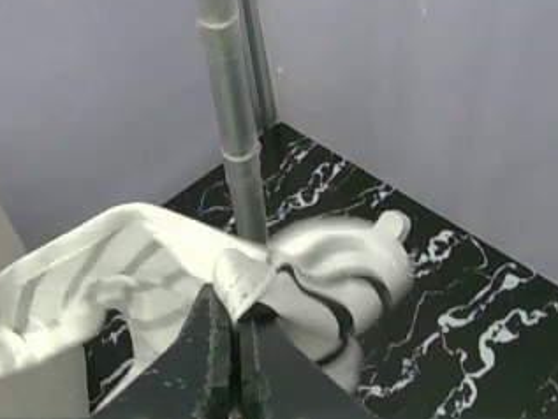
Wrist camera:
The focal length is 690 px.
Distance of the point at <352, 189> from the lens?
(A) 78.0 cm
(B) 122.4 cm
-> (A)
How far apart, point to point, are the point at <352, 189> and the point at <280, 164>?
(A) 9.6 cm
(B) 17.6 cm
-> (A)
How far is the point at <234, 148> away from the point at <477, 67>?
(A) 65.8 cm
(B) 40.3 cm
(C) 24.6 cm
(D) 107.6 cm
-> (C)
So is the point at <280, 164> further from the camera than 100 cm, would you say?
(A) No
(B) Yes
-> (A)
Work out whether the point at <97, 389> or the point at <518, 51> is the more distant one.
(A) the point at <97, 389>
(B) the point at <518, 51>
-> (A)
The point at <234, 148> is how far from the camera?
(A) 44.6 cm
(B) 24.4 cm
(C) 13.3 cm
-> (A)
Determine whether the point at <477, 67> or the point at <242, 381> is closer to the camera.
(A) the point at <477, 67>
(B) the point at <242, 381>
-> (B)
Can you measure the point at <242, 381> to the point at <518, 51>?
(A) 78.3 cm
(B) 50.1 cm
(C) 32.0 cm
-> (B)
